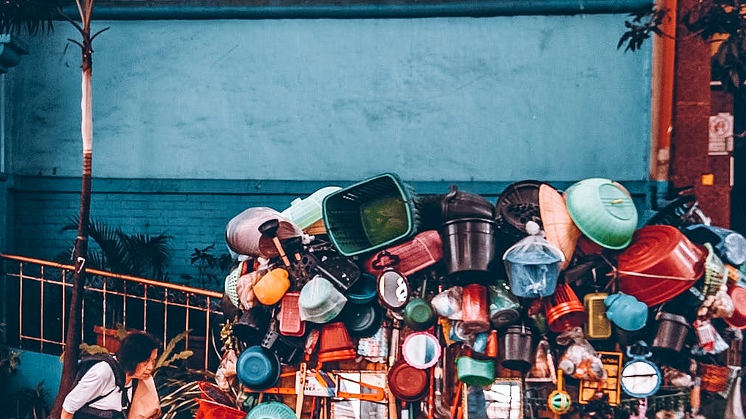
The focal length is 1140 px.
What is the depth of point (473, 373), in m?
7.215
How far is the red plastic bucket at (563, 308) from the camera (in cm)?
718.8
